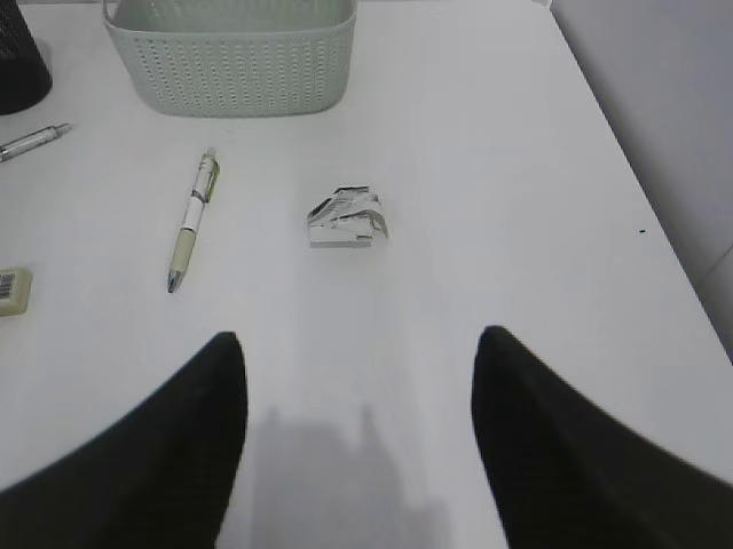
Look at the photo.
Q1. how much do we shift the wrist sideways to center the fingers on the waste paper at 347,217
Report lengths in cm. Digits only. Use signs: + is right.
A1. -0.7

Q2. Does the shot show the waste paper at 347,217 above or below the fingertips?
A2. above

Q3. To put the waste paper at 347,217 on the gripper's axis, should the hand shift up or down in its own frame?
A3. down

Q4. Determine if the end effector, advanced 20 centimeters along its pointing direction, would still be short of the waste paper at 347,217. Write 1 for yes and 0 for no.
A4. 1

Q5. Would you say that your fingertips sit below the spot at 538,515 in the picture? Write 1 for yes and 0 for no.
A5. 0

